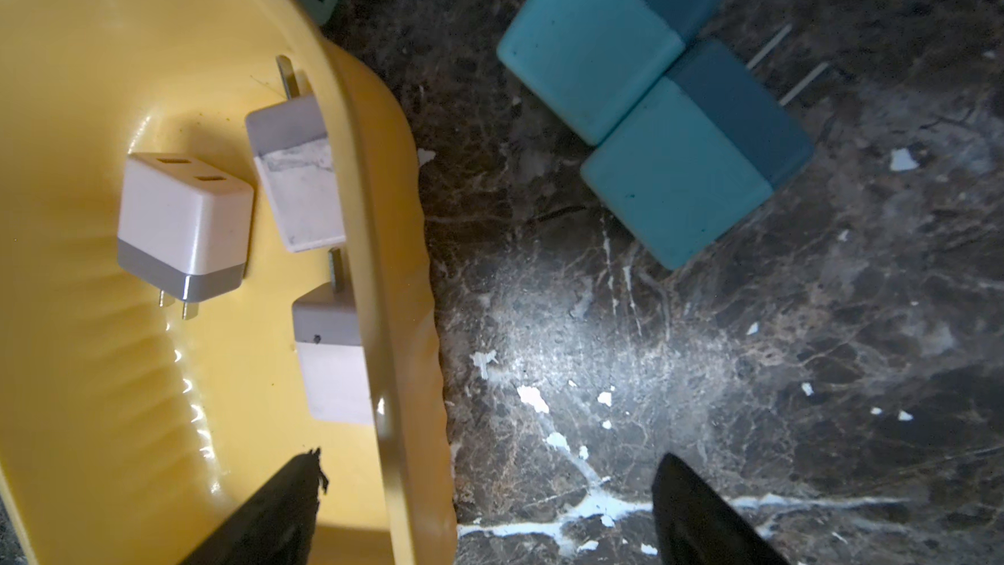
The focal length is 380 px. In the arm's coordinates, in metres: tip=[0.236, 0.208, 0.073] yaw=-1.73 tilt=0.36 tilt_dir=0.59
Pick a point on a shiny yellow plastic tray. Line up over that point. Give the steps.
Shiny yellow plastic tray: pixel (113, 41)
Going straight down, the gripper lands at: (523, 352)
Error right in the image ≈ -0.125 m
Error up in the image ≈ 0.103 m
Image right, in the arm's axes = (cos(yaw), sin(yaw)) = (cos(-1.73), sin(-1.73)) = (-0.159, -0.987)
Image up, in the arm's axes = (-sin(yaw), cos(yaw)) = (0.987, -0.159)
Move = error right × image right + error up × image up = -0.125 × (-0.159, -0.987) + 0.103 × (0.987, -0.159) = (0.122, 0.107) m
Target = tip + move = (0.236, 0.208) + (0.122, 0.107) = (0.358, 0.315) m
Distance to move = √(0.122² + 0.107²) = 0.162 m
Lined up before the move (within 0.02 m)? 0.162 ≥ 0.02, so no
